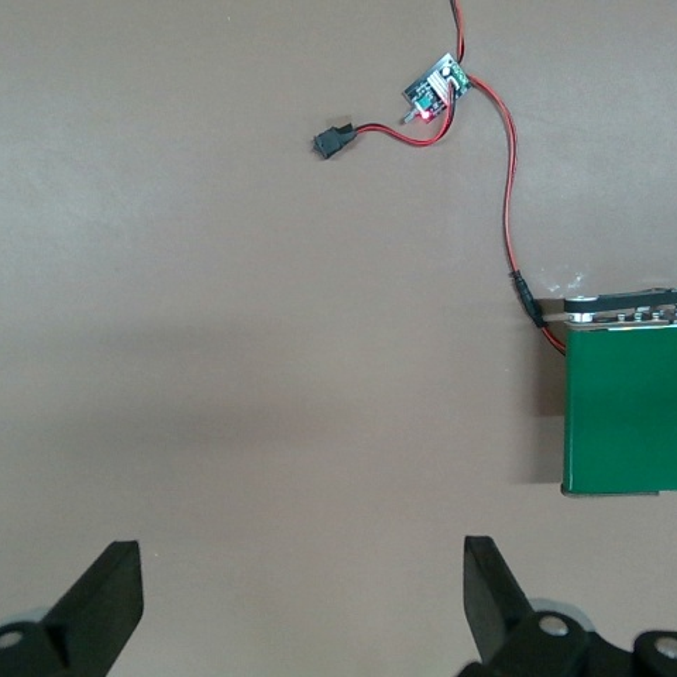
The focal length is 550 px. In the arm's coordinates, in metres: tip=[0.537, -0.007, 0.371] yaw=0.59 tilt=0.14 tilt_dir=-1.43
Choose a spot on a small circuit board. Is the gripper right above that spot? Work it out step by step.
Small circuit board: pixel (428, 92)
Spot straight below the gripper: (353, 325)
Gap right in the image ≈ 0.068 m
Gap up in the image ≈ 0.211 m
Image right, in the arm's axes = (cos(yaw), sin(yaw)) = (cos(0.59), sin(0.59)) = (0.831, 0.556)
Image up, in the arm's axes = (-sin(yaw), cos(yaw)) = (-0.556, 0.831)
Move = gap right * image right + gap up * image up = 0.068 * (0.831, 0.556) + 0.211 * (-0.556, 0.831) = (-0.061, 0.213) m
New position = tip + move = (0.537, -0.007) + (-0.061, 0.213) = (0.476, 0.206) m
Length of the move = sqrt((-0.061)^2 + 0.213^2) = 0.222 m
Lined up (within 0.02 m)? 0.222 >= 0.02, so no
